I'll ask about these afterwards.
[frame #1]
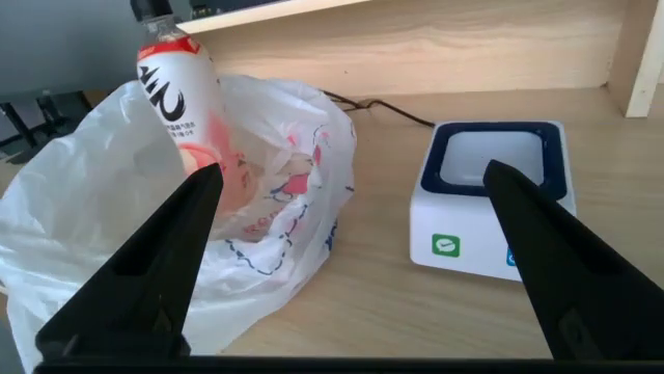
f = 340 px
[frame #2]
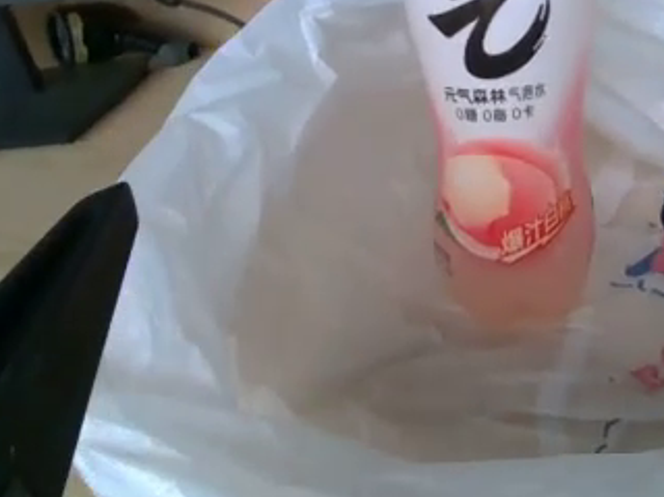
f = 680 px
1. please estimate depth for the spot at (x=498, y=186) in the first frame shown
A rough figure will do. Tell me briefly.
Maybe 112 mm.
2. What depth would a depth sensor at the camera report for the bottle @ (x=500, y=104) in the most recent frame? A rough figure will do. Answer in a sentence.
It's roughly 225 mm from the lens.
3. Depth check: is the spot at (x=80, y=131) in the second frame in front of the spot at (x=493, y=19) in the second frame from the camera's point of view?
nope
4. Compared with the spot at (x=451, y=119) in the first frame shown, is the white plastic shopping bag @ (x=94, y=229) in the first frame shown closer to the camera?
yep
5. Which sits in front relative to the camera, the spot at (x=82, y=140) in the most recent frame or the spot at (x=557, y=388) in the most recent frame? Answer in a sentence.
The spot at (x=557, y=388) in the most recent frame is nearer the lens.
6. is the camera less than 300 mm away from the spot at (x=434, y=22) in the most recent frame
yep
